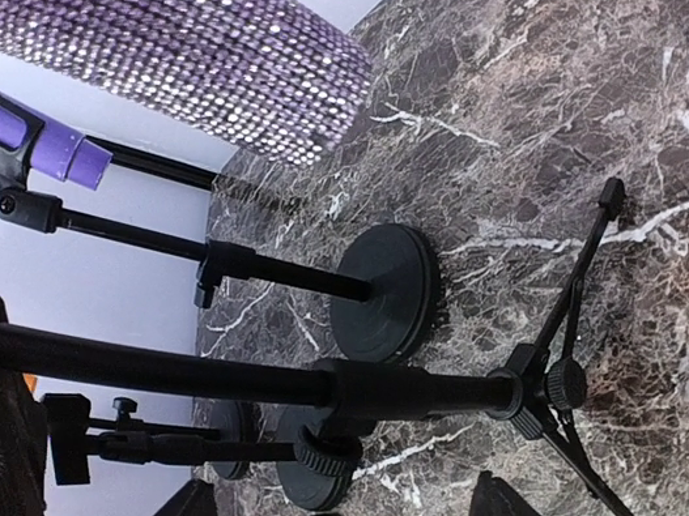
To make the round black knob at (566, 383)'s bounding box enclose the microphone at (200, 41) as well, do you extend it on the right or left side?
left
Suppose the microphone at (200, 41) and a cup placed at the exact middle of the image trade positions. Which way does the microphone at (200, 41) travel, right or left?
right
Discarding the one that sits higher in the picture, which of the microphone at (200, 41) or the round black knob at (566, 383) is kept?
the round black knob
